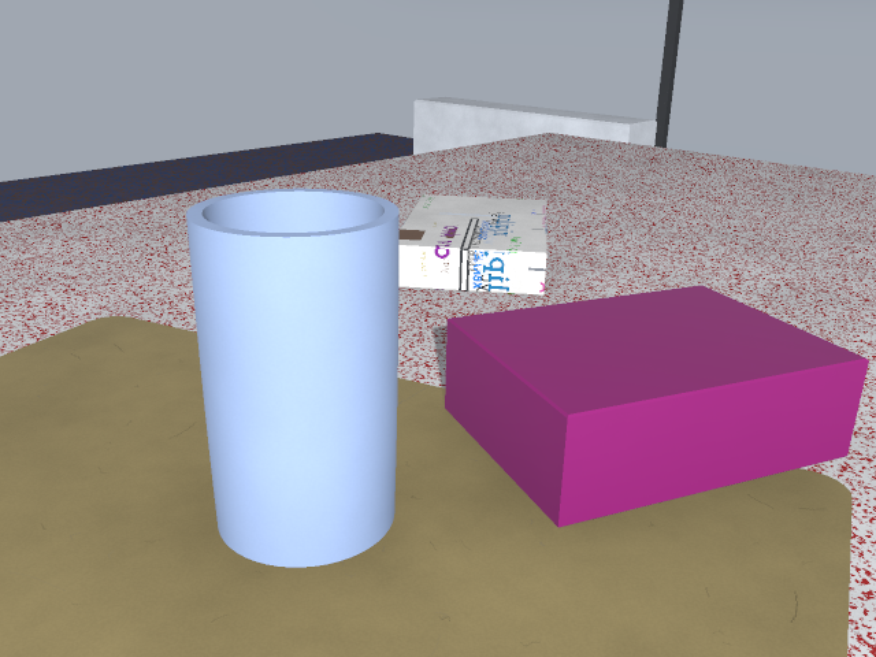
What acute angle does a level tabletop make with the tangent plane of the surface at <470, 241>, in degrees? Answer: 0
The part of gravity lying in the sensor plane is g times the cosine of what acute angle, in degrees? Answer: 21
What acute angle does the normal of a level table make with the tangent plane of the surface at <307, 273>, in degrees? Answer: 0
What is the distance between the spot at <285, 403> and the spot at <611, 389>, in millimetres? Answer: 107
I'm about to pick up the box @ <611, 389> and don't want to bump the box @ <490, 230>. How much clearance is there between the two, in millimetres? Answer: 113
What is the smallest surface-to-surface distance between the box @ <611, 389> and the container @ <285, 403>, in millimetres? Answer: 42
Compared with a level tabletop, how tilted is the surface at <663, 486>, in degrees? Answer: 90
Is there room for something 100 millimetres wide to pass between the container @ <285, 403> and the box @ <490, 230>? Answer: Yep
